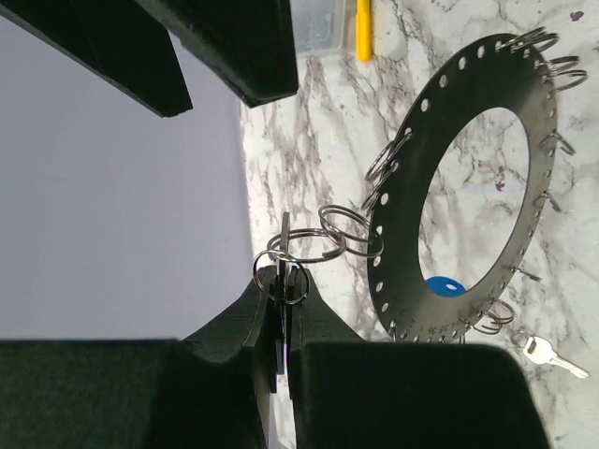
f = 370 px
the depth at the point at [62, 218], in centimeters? 56.0 cm
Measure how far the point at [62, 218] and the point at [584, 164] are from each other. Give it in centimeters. 66.2 cm
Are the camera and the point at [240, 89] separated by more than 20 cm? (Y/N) N
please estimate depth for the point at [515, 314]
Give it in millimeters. 373 mm
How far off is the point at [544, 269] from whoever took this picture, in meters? 0.347 m
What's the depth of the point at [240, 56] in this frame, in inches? 3.1 in
